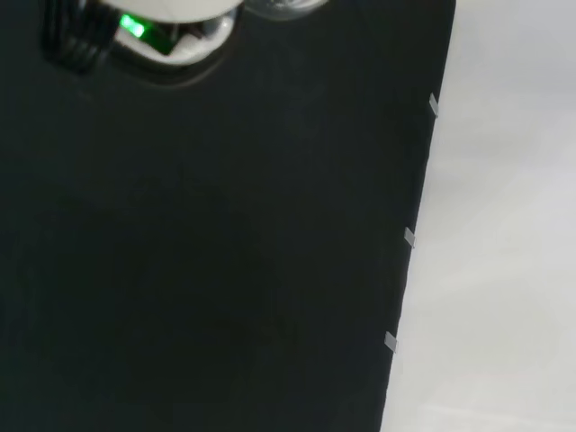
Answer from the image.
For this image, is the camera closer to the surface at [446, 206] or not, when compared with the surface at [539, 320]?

Nope

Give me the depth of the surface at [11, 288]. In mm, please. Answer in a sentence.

The camera is 322 mm from the surface at [11, 288].

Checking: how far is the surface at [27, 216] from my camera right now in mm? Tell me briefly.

Maybe 330 mm.

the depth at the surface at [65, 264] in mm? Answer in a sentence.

It's about 351 mm away.

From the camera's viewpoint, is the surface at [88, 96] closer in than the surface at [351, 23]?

Yep

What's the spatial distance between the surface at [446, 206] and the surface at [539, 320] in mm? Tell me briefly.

About 226 mm.

